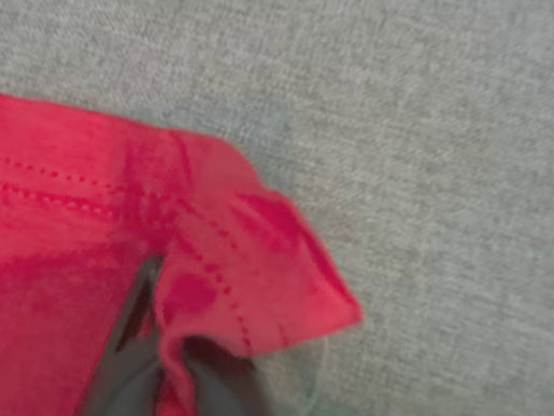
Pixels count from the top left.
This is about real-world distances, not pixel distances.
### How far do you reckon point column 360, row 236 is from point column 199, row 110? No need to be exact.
about 4 cm

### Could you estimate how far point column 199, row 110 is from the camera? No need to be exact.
about 10 cm

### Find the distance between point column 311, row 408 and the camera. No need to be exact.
about 10 cm

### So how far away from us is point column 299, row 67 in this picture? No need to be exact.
about 11 cm

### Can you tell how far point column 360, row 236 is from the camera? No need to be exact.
about 10 cm

